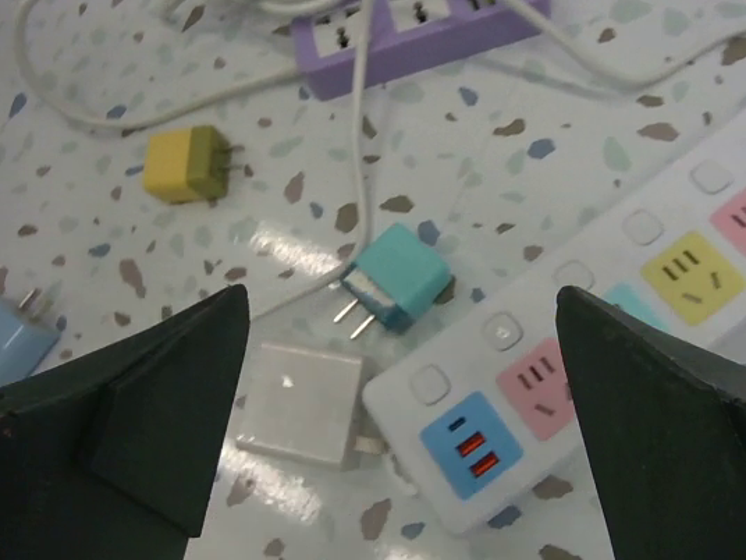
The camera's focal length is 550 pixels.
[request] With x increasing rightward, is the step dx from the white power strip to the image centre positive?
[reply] no
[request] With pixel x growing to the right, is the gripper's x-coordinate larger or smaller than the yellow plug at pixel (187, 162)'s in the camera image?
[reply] larger
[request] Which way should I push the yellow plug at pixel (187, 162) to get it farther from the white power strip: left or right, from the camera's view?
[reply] left
